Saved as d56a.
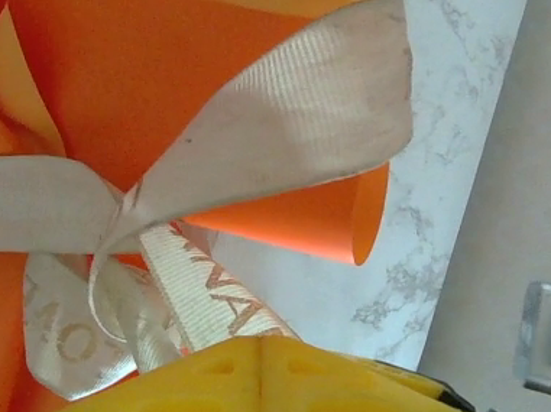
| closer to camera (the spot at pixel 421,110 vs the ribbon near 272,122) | The ribbon near 272,122 |
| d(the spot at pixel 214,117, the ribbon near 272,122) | 1.1 centimeters |
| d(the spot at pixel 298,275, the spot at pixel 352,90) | 30.5 centimeters |
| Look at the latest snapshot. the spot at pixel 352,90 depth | 9.6 centimeters |
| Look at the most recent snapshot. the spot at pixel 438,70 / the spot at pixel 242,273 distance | 24.4 centimeters |
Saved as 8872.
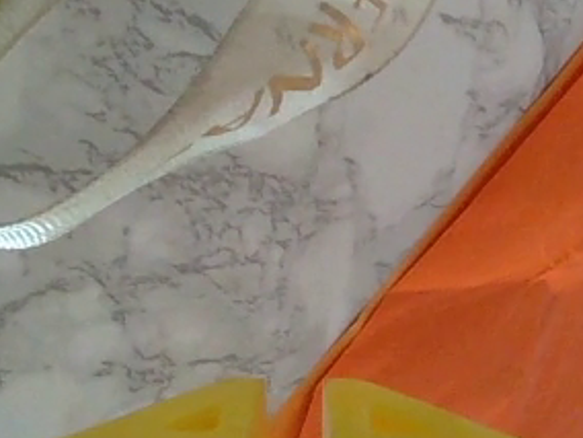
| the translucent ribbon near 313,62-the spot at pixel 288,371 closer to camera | The translucent ribbon near 313,62 |
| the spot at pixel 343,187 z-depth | 17.9 centimeters |
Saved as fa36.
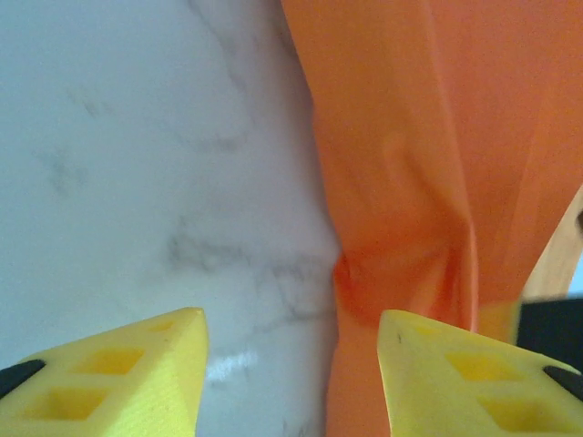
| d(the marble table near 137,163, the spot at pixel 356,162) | 7.6 centimeters |
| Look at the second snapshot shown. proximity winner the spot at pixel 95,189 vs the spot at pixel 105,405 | The spot at pixel 95,189 |
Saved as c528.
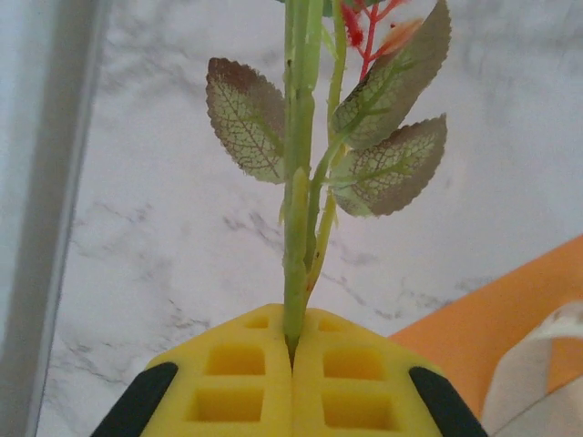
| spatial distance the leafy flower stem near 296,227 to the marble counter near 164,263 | 19.7 centimeters |
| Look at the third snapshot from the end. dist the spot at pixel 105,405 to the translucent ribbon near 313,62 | 7.9 centimeters |
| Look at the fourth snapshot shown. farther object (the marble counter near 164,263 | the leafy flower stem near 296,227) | The marble counter |
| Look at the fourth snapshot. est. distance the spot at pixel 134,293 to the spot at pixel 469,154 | 23.5 centimeters |
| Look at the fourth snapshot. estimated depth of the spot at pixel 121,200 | 26.6 centimeters |
